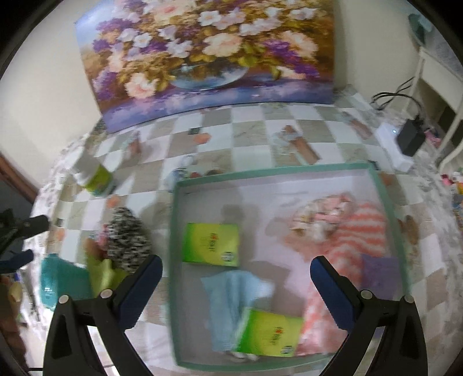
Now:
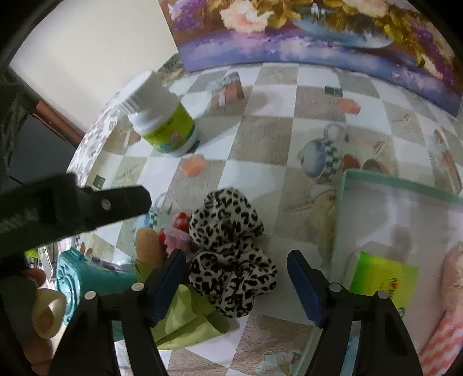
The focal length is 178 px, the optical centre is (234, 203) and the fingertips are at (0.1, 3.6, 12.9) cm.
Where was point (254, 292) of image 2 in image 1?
[137, 255]
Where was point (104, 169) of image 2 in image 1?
[62, 213]
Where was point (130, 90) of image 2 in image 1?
[73, 161]
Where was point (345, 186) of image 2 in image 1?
[185, 192]
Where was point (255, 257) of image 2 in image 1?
[139, 239]
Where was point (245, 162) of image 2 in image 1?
[138, 193]
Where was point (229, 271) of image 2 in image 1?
[124, 247]
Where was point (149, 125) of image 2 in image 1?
[85, 180]
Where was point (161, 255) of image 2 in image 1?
[98, 253]
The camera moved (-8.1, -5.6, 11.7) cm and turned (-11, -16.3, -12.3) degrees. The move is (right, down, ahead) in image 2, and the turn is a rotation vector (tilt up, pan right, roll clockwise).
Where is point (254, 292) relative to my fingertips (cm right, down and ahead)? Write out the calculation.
Match in image 1: (137, 255)
Lens distortion: significant, but it mostly cancels in the depth
Without the rotation = (137, 255) rotated by (11, 16.3, 12.3) degrees = (193, 202)
Disparity in y = 202 − 292 = -90 px
Pixels from centre = 202 − 203 = -1 px
Depth = (focal length × move down − pixels from centre × move ahead) / disparity = (178 × (-5.6) − (-1) × 11.7) / (-90) = (-996.8 − (-11.7)) / (-90) = -985.1 / (-90) = 10.9 cm
Right of the camera ≈ 1.4 cm
Down from the camera ≈ 6.0 cm
Offset = (right, down, depth) − fingertips = (1.4, 6.0, 10.9) − (0.1, 3.6, 12.9) = (1.3, 2.4, -2.0) cm
Would the fingertips close on that exact spot? maybe
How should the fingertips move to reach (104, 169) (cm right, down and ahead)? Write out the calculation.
Match in image 1: (62, 213)
Lens distortion: too large to triangulate
Depth ≈ 23.7 cm
Right of the camera ≈ -21.8 cm
Down from the camera ≈ -5.8 cm
Offset = (right, down, depth) − fingertips = (-21.8, -5.8, 23.7) − (0.1, 3.6, 12.9) = (-21.9, -9.4, 10.8) cm
Would the fingertips close on that exact spot? no
